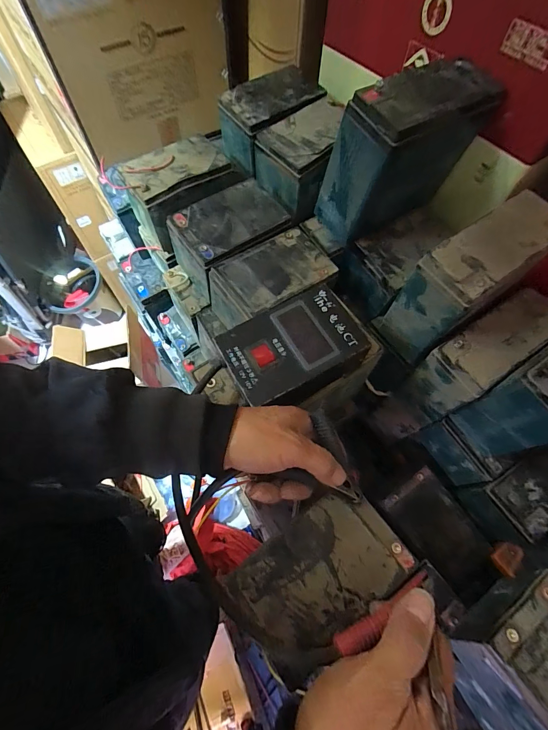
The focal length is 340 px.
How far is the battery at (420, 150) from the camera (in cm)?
44.1
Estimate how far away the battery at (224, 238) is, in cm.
51.4
